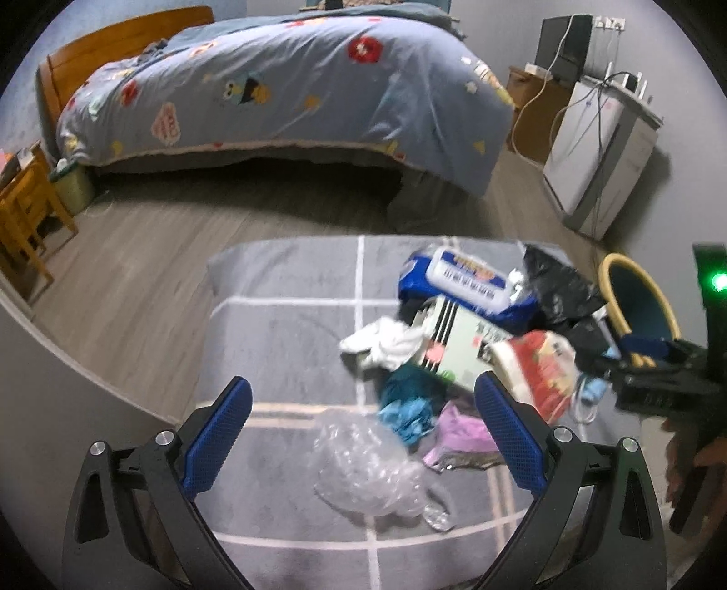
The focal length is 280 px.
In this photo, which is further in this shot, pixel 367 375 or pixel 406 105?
pixel 406 105

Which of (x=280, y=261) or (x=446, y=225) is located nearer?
(x=280, y=261)

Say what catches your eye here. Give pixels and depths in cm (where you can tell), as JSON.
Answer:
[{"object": "white tissue", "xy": [386, 345], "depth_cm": 23.0}, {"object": "wooden chair", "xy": [23, 218]}, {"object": "bed", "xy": [273, 91], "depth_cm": 51.8}, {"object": "clear plastic bag", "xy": [364, 468]}, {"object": "purple wrapper", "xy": [459, 436], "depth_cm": 20.6}, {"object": "small green bin", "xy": [73, 191]}]

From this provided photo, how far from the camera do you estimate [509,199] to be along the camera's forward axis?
90.4 centimetres

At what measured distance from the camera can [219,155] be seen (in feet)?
2.303

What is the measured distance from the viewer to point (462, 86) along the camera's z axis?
43.3 centimetres

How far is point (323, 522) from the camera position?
17.4 centimetres

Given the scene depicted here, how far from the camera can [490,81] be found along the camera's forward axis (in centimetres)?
42.0

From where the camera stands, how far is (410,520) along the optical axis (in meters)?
0.178

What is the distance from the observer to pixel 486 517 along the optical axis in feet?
0.575

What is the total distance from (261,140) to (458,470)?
789mm

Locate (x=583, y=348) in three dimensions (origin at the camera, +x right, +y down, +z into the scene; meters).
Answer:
(0.230, 0.052, 0.224)

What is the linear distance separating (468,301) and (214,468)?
0.842 feet

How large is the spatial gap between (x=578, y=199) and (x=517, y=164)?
0.505m

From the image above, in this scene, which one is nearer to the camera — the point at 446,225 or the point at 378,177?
the point at 446,225

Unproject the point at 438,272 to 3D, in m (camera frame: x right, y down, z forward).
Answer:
(0.077, -0.028, 0.282)

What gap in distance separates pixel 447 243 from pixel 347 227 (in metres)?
0.405

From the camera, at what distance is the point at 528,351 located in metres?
0.219
